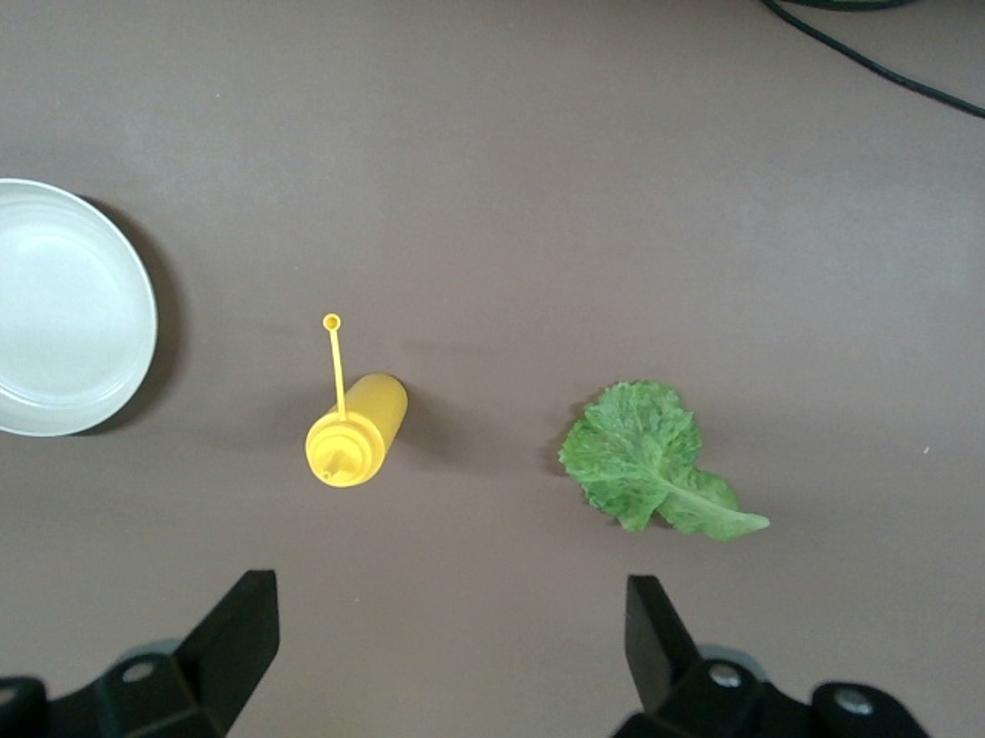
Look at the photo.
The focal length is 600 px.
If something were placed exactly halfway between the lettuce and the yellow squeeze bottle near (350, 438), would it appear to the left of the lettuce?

yes

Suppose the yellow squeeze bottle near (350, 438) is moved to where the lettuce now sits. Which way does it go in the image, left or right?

right

